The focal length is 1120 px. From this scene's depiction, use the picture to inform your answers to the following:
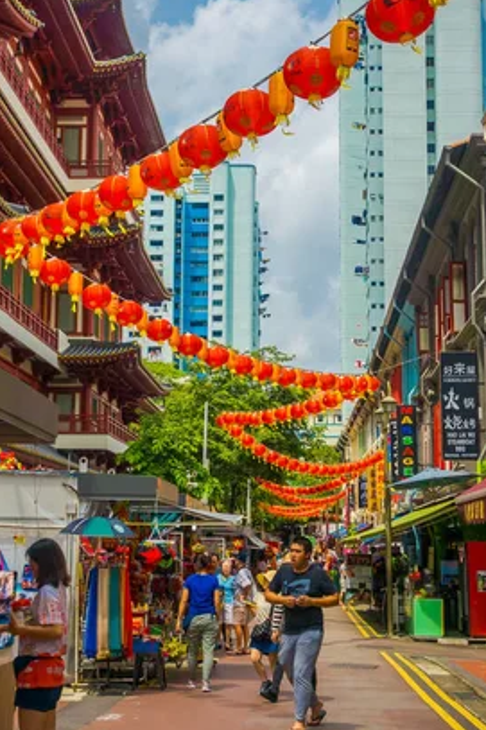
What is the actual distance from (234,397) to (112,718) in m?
35.6

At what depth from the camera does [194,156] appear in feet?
35.4

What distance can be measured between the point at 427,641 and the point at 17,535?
37.2 ft

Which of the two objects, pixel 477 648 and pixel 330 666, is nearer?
pixel 330 666

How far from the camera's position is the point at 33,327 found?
31912 millimetres

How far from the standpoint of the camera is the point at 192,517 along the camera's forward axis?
24968mm

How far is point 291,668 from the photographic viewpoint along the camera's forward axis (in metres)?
11.3

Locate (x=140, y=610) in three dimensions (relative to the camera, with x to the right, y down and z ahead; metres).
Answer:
(-1.45, 3.48, 15.85)

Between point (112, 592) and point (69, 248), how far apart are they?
21.9 meters

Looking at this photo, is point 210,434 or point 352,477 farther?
point 352,477

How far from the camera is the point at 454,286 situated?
29.5 m

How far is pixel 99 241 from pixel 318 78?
26.5 metres

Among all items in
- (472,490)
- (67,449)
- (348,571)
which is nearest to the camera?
(472,490)

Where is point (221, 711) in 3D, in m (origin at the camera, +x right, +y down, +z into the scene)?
(-0.25, 3.99, 12.87)

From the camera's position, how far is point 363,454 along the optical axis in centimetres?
6622

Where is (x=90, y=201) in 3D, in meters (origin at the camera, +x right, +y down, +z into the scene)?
(-1.82, -1.94, 13.36)

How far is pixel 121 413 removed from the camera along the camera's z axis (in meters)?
42.9

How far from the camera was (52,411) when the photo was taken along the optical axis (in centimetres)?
931

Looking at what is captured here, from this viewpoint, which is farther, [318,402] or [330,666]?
[318,402]

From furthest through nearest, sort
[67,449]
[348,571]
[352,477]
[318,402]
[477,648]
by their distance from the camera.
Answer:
[352,477]
[348,571]
[67,449]
[318,402]
[477,648]

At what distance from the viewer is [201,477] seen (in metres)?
42.8

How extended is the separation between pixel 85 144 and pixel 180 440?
13.6 metres

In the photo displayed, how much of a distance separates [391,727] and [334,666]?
696cm
